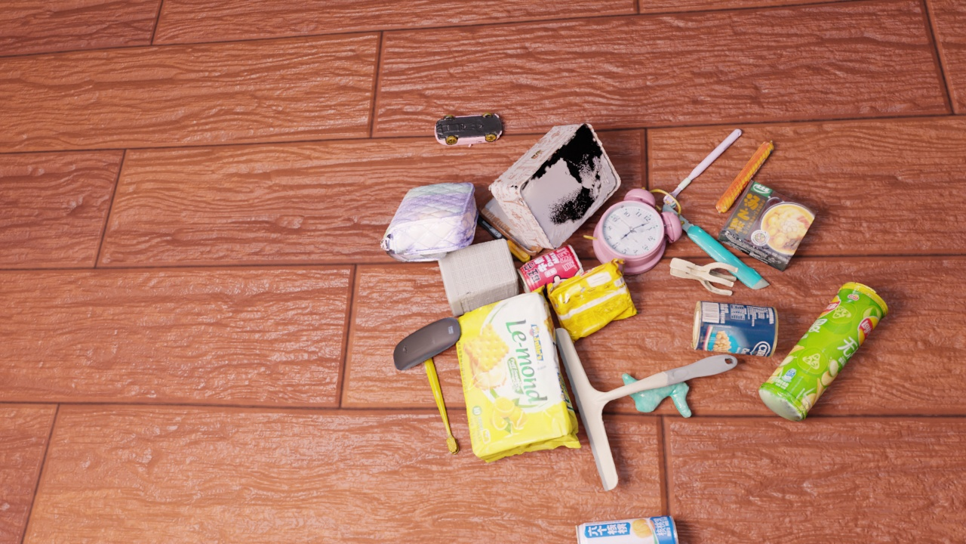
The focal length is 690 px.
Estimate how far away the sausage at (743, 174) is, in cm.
114.6
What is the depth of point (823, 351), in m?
0.966
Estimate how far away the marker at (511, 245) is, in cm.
116.9
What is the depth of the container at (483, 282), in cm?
111.1
